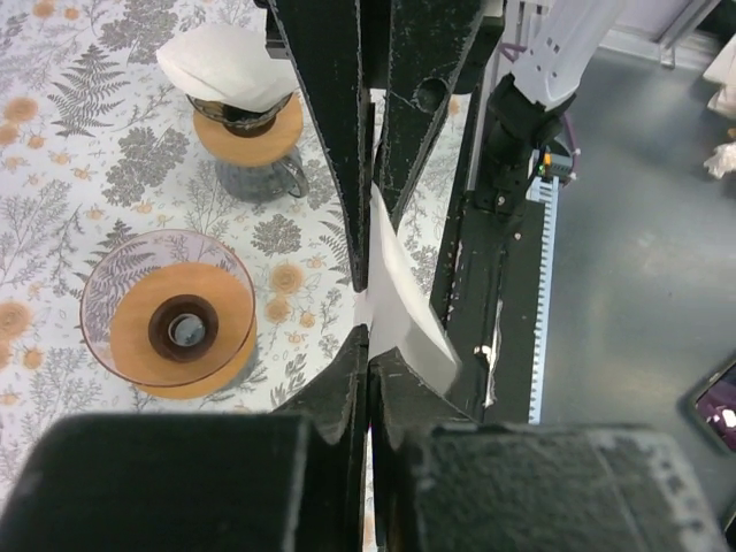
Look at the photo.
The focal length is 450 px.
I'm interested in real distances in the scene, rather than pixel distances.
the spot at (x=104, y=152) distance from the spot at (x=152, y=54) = 6.8 inches
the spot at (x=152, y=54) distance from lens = 25.4 inches
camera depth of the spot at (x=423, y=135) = 4.9 inches
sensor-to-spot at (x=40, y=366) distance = 19.5 inches
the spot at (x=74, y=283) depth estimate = 20.8 inches
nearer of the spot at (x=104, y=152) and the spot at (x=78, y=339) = the spot at (x=78, y=339)
